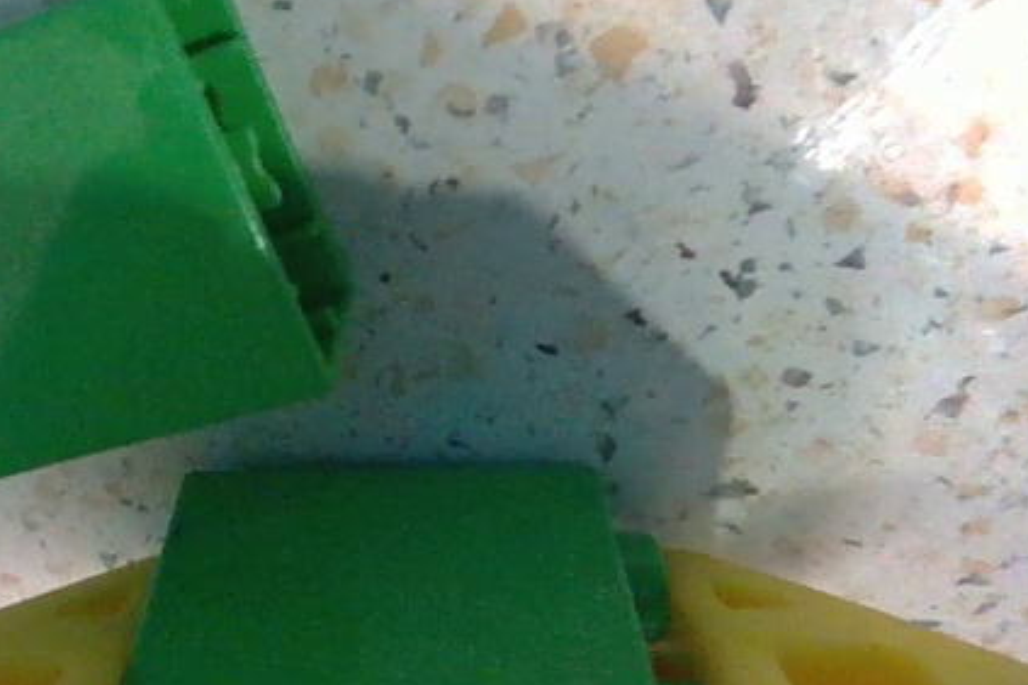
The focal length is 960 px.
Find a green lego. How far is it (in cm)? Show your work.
Pixel: (387, 610)
Edges: (139, 635), (664, 625)
Span in the image = √((664 - 139)² + (635 - 625)²) = 525 px
Actual span ≈ 4.5 cm
Distance from the camera = focal length · actual span / span in the image = 960 · 4.5 / 525 = 8.2 cm
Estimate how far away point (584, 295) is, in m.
0.082
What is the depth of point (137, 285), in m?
0.067
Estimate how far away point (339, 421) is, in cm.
9.0
